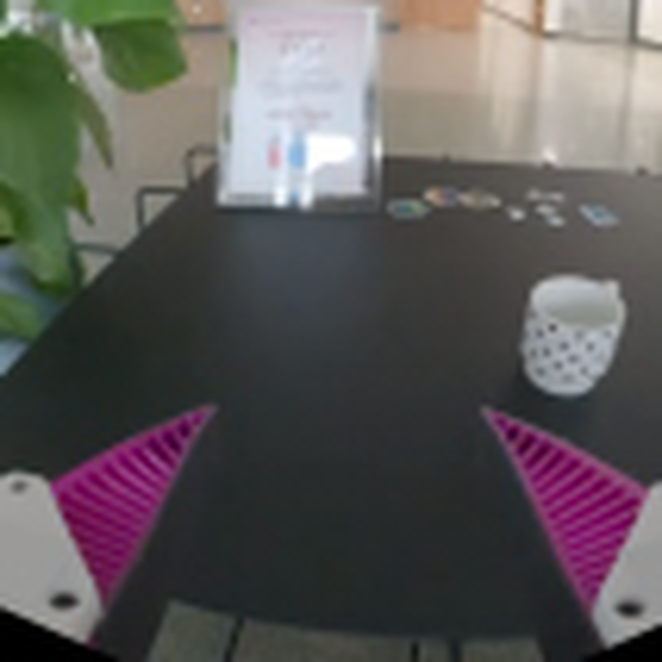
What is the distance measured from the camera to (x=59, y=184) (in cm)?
63.8

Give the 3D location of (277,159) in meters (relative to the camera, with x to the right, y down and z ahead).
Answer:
(-0.083, -0.259, 0.803)

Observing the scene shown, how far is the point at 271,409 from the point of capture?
0.472 metres

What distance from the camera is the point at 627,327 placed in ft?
1.808

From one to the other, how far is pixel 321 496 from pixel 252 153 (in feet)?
1.903

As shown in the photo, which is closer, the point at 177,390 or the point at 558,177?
the point at 177,390

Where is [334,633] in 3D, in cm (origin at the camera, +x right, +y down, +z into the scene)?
(0.0, 19.3, 30.2)

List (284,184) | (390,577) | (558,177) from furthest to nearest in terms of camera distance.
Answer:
(558,177) > (284,184) > (390,577)

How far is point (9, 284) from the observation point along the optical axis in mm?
739

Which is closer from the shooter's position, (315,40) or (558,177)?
(315,40)

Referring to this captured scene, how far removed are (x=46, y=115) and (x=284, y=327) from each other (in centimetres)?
39.7

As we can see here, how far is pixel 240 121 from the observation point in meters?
0.792

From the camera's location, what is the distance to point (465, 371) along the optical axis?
20.04 inches

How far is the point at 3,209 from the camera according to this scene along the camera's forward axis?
0.634 metres

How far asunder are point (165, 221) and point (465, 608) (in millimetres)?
672

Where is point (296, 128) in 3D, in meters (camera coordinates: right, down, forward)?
(-0.054, -0.304, 0.785)

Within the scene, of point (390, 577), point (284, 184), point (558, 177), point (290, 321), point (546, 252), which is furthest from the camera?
point (558, 177)

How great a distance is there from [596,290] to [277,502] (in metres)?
0.342

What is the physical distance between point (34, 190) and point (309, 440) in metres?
0.464

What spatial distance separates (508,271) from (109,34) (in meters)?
0.706

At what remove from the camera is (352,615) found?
12.30 inches

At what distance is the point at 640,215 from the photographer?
796 mm

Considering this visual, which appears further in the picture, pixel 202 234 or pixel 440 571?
pixel 202 234
